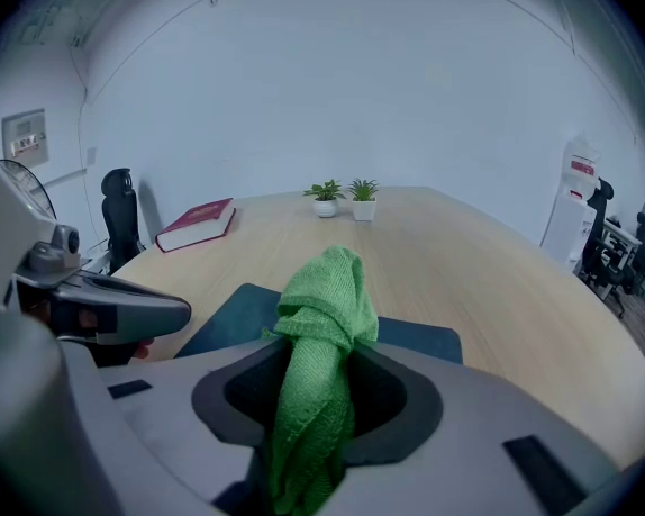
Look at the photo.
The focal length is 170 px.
Operator: hey which is further back, the cloth at pixel (323, 311) or point (216, 390)
Robot: The cloth at pixel (323, 311) is deeper.
Operator: hey which is further back, point (212, 126) or point (464, 215)
Robot: Point (212, 126) is deeper.
Operator: hey which is further back, point (294, 204) or point (307, 319)
Robot: Point (294, 204) is deeper.
